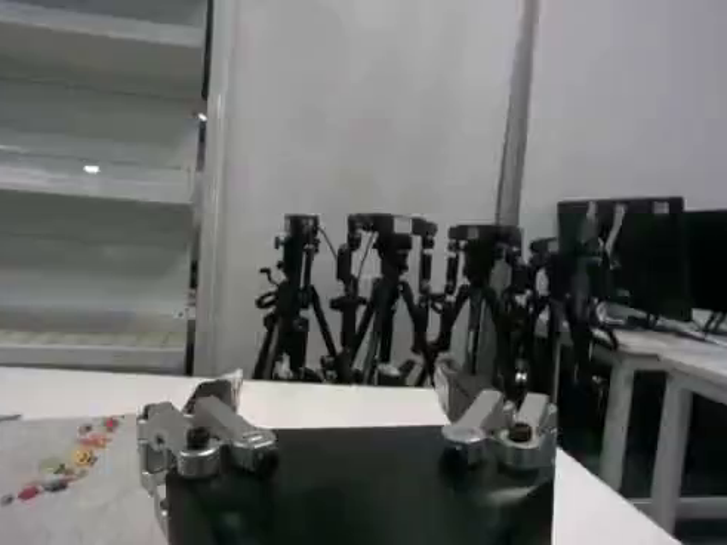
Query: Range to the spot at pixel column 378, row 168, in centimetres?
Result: 177.8
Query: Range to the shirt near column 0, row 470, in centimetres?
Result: 38.4
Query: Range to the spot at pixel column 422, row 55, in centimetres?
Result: 179.7
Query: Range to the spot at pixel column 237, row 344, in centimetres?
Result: 163.6
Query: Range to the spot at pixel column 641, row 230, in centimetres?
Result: 149.3
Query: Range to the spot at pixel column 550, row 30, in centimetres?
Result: 190.0
